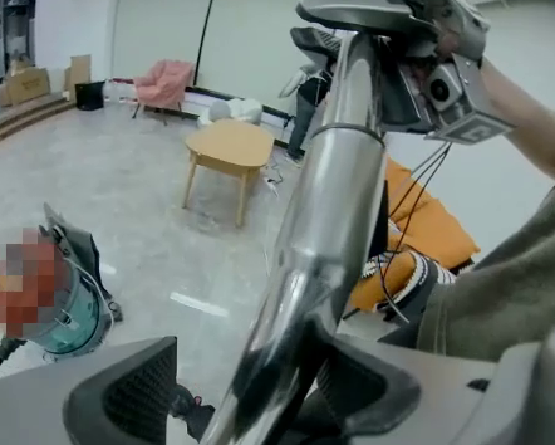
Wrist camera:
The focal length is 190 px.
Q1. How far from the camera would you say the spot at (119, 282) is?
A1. approx. 66.6 cm

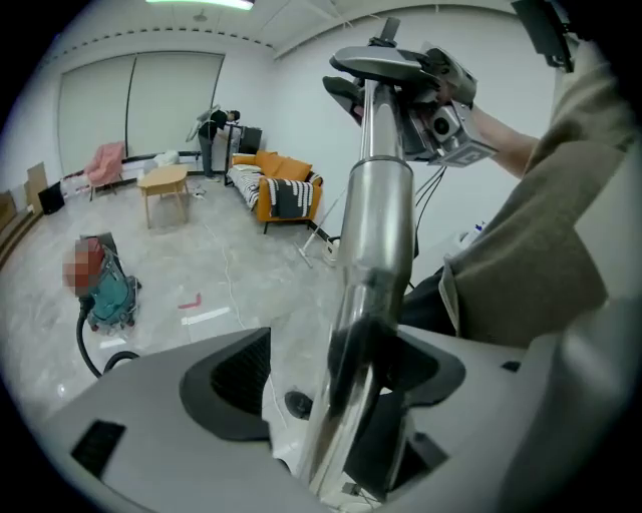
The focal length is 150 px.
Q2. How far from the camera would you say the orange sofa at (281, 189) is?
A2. approx. 124.8 cm

